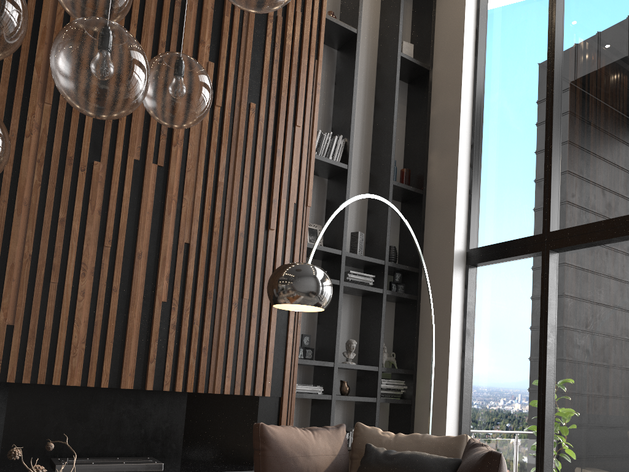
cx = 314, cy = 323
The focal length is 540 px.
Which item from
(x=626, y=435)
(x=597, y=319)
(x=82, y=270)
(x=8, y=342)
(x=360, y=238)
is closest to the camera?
(x=8, y=342)

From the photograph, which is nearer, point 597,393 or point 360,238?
point 597,393

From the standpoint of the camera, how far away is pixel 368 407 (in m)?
5.14

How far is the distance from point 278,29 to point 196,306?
245 cm

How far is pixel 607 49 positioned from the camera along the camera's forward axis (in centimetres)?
432

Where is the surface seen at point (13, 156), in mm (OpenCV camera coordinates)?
(-1894, -1052, 3386)

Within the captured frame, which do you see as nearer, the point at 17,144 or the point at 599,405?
the point at 17,144

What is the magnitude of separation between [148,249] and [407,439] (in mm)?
2214

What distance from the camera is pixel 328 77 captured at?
5.36 metres

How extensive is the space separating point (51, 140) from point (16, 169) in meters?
0.30

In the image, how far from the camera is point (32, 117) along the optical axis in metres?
3.44

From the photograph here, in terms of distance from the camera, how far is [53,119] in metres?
3.54

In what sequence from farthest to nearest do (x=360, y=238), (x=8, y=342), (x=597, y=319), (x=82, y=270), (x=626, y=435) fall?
(x=360, y=238) > (x=597, y=319) > (x=626, y=435) > (x=82, y=270) > (x=8, y=342)

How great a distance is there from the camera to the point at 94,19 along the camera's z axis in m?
1.30

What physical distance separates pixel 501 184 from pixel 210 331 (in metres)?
3.06

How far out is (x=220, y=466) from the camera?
407 cm

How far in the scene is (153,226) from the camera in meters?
3.85

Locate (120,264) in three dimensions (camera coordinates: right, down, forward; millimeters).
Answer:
(-1333, -404, 3687)

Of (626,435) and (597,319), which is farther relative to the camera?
(597,319)

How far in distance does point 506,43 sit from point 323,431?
425 cm

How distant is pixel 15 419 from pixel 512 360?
3950mm

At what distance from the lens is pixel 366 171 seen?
555 cm

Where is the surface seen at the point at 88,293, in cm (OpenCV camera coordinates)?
(-151, -20, 359)
